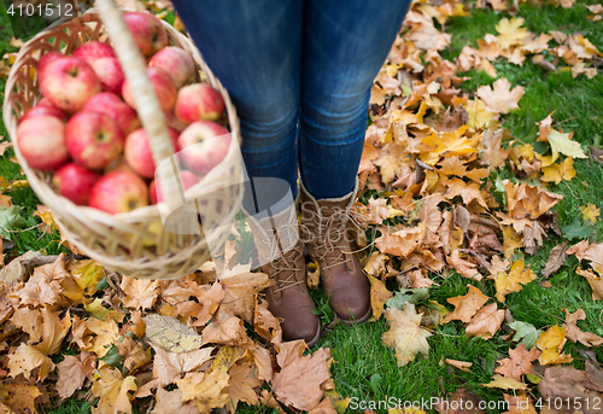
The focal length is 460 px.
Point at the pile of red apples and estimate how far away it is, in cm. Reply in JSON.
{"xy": [111, 121], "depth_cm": 55.0}
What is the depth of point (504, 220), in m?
0.952
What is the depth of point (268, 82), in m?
0.574
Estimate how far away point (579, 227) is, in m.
0.928
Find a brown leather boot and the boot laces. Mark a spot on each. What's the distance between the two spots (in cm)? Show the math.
Brown leather boot: pixel (286, 275), depth ≈ 86.9 cm
Boot laces: pixel (285, 257), depth ≈ 84.9 cm
Difference across the image ≈ 3.6 cm
Depth difference = 86.9 - 84.9 = 2.0 cm
Distance = √(difference across the image² + depth difference²) = √(3.6² + 2.0²) = 4.1 cm
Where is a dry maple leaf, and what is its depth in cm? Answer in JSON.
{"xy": [405, 333], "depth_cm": 82.5}
